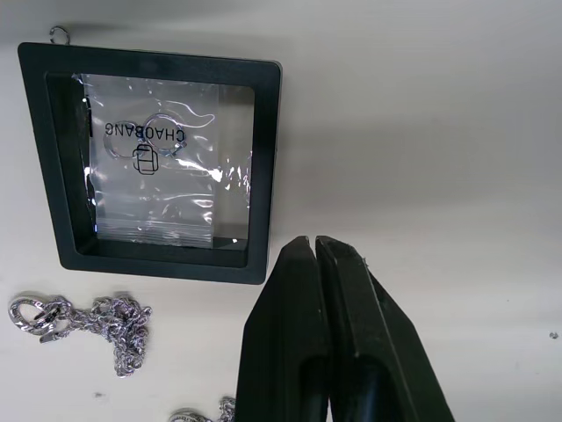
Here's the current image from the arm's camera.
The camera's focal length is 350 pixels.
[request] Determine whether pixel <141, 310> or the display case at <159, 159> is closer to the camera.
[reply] the display case at <159, 159>
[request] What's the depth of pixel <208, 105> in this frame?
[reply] 11.1 centimeters
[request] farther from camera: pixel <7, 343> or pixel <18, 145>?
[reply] pixel <7, 343>
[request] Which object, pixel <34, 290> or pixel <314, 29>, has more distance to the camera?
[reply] pixel <34, 290>
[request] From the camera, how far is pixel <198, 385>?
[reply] 16.6 centimeters
